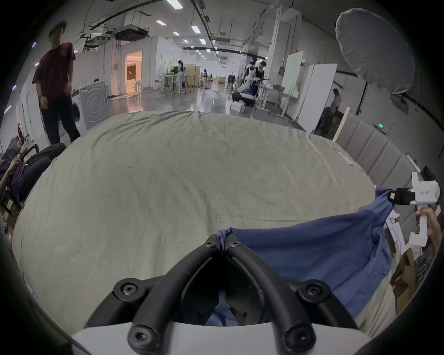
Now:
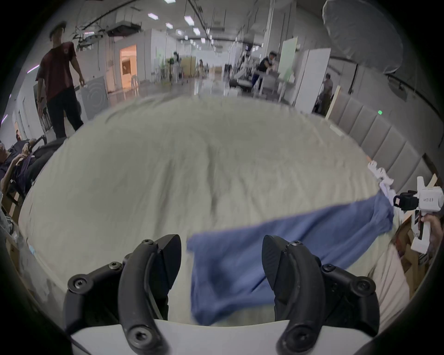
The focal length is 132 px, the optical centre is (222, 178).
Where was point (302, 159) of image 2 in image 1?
[311, 216]
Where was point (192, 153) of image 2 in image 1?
[178, 220]
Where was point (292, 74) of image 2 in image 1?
[296, 89]
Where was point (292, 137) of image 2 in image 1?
[302, 181]
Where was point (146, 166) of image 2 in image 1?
[125, 234]
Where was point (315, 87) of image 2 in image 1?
[320, 104]
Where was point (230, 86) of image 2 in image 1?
[233, 99]
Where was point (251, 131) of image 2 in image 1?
[254, 176]
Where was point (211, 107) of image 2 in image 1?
[208, 134]
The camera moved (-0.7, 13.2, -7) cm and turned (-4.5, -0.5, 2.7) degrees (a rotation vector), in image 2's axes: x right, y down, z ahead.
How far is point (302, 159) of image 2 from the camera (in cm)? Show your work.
In image 1: (311, 216)
Lens distortion: too large to triangulate
Depth ≈ 37.2 cm
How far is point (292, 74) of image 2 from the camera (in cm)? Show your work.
In image 1: (296, 89)
Lens distortion: too large to triangulate
Depth ≈ 255.4 cm
